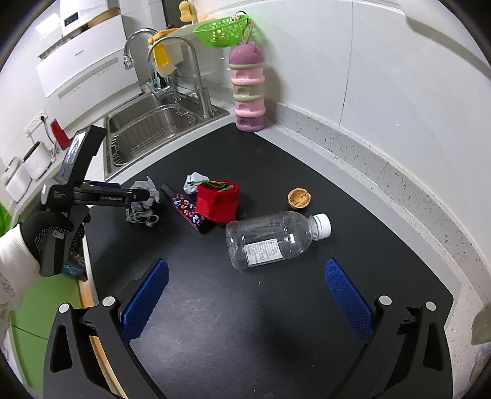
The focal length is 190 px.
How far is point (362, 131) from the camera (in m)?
0.28
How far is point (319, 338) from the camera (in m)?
0.17
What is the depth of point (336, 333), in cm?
17.4
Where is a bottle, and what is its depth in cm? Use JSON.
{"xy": [273, 236], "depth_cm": 20.9}
